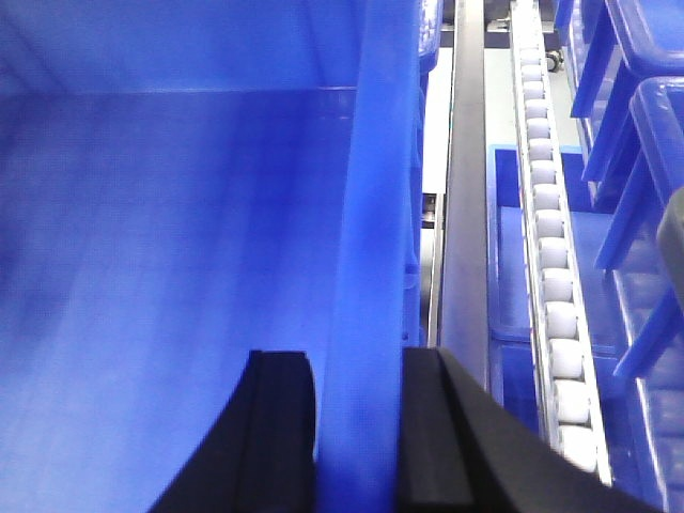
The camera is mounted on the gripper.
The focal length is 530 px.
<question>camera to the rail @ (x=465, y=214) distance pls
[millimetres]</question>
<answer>Approx. 499 mm.</answer>
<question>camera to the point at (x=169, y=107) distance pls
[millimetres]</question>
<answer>Approx. 363 mm.</answer>
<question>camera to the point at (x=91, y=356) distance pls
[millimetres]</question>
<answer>Approx. 291 mm.</answer>
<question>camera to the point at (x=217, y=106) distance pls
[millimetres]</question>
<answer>Approx. 357 mm.</answer>
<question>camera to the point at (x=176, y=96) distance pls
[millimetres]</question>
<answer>Approx. 366 mm.</answer>
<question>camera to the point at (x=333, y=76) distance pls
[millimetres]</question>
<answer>Approx. 337 mm.</answer>
